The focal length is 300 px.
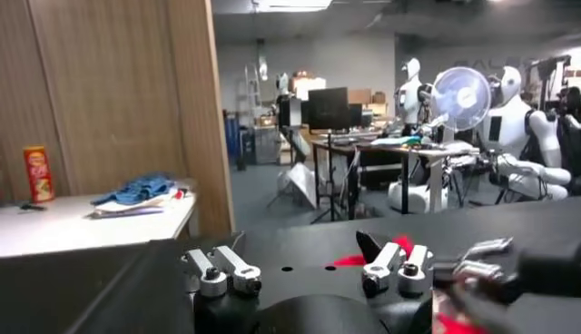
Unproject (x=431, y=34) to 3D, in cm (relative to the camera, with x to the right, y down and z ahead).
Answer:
(294.4, -278.0, 619.7)

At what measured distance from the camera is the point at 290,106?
122.09 inches

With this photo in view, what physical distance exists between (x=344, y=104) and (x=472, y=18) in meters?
5.513

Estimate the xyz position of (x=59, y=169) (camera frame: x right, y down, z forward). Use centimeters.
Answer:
(-98.3, 0.6, 125.4)

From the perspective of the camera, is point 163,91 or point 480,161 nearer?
point 163,91

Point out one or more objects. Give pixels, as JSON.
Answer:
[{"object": "red shirt", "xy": [349, 261]}]

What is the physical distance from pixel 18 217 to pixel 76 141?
1.426ft

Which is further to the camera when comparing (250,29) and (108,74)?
(250,29)

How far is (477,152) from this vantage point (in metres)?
1.683

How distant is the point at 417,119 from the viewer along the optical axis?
9.469 ft

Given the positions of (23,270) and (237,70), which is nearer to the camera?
(23,270)

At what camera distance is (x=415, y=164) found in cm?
318.9

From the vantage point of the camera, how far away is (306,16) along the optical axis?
641.9cm

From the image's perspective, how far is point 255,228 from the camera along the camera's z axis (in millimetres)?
2889

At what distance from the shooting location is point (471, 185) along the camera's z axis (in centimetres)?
355.1

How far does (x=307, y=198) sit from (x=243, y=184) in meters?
1.708

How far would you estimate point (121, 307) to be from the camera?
433 millimetres

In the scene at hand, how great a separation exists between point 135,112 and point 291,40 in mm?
5866
